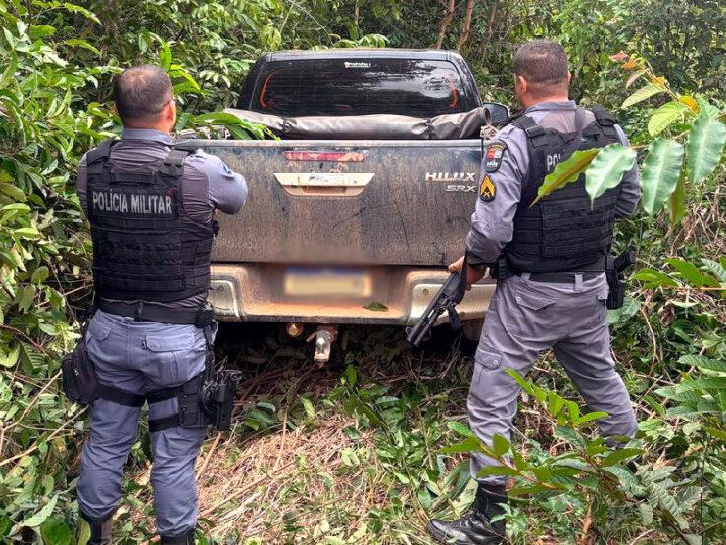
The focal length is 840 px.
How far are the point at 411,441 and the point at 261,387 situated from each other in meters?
1.02

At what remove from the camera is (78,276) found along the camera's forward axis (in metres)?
3.91

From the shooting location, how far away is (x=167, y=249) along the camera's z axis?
295 cm

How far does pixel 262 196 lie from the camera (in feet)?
12.7

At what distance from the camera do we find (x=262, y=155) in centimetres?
384

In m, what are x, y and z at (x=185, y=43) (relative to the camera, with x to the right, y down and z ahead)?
(-1.26, -1.63, 5.95)

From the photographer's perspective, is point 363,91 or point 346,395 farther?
point 363,91

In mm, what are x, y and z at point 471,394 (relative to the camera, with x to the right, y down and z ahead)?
(431, 485, 3380)

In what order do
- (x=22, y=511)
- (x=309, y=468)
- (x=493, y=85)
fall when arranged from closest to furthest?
(x=22, y=511) → (x=309, y=468) → (x=493, y=85)

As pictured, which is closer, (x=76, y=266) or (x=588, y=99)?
(x=76, y=266)

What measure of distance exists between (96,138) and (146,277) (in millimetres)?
1093

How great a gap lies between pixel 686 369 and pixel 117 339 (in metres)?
2.93

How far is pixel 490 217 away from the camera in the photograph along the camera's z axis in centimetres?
315

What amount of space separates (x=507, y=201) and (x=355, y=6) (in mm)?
6104

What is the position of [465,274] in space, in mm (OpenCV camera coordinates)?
(417, 10, 3452)

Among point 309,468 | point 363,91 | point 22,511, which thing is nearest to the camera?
point 22,511

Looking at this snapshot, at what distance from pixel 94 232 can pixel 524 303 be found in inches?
64.7

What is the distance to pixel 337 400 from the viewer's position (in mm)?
4280

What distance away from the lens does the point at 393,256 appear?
388cm

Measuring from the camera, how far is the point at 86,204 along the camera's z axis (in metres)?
3.03

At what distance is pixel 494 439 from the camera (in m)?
2.42

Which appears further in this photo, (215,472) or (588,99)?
(588,99)

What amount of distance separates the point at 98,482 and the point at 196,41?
4023 mm
